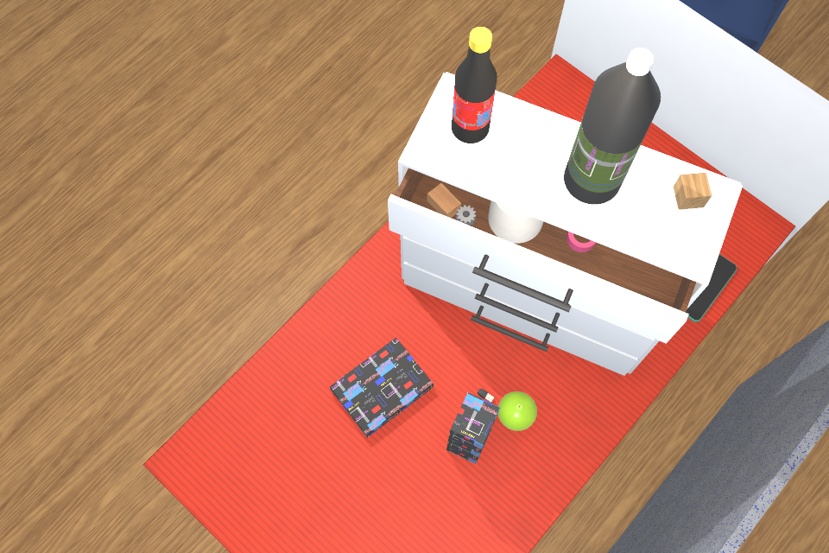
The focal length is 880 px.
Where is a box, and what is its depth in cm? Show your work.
Location: (382, 387)
Opposite edges: (348, 412), (415, 361)
Size in the image = sqrt((415 - 348)^2 + (412 - 361)^2) = 84 px
True size ≈ 16.3 cm
Depth = focal length * true size / size in the image = 880 * 16.3 / 84 = 170.8 cm
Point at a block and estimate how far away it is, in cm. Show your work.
Location: (692, 191)
Opposite edges: (690, 173), (694, 208)
Size in the image = sqrt((694 - 690)^2 + (208 - 173)^2) = 35 px
True size ≈ 5.1 cm
Depth = focal length * true size / size in the image = 880 * 5.1 / 35 = 128.2 cm
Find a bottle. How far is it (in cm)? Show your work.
Location: (474, 90)
Opposite edges: (454, 83), (495, 86)
Size in the image = sqrt((495 - 454)^2 + (86 - 83)^2) = 41 px
True size ≈ 5.7 cm
Depth = focal length * true size / size in the image = 880 * 5.7 / 41 = 122.3 cm
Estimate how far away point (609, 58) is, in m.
1.91
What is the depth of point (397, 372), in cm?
172.6
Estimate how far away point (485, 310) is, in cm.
175.0
